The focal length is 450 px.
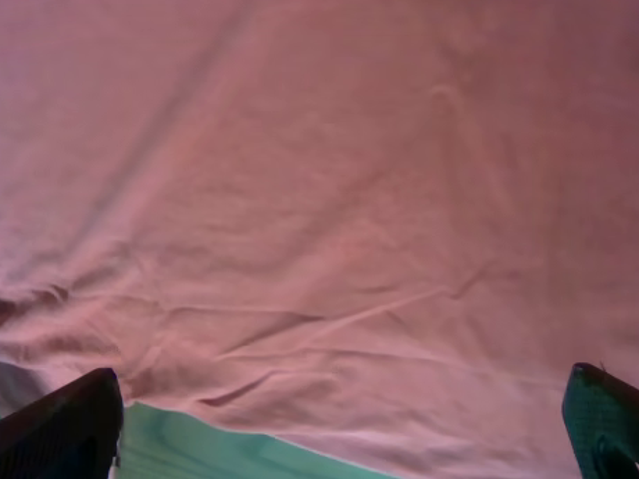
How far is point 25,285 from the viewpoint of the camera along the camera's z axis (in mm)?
355

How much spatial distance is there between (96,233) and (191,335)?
0.09m

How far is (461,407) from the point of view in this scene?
221 mm

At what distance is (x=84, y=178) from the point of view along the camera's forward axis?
0.28m

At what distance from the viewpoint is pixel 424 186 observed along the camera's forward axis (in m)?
0.18

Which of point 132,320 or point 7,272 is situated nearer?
point 132,320

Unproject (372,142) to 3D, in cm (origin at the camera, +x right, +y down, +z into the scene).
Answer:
(2.2, -4.0, 18.6)

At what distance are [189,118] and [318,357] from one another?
0.466 ft

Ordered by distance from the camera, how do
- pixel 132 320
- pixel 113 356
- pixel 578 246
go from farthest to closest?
pixel 113 356
pixel 132 320
pixel 578 246

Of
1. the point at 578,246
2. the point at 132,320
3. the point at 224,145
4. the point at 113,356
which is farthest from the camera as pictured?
the point at 113,356

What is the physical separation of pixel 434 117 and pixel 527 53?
3.8cm

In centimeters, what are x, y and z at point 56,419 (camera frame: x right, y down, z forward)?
(-4.4, 3.0, 7.6)

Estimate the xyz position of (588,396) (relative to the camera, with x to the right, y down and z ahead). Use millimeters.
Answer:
(52, 31, 85)

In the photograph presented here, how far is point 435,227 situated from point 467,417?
103 millimetres

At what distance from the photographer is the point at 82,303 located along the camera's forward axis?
330mm

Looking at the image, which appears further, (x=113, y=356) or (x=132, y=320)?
(x=113, y=356)

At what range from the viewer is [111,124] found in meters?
0.25

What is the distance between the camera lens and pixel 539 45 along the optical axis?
14.7cm

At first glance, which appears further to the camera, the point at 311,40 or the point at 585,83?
the point at 311,40

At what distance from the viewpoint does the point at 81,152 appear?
266mm

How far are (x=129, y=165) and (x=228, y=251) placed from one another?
0.07 metres

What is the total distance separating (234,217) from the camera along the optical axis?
236mm

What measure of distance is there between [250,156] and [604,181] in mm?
148
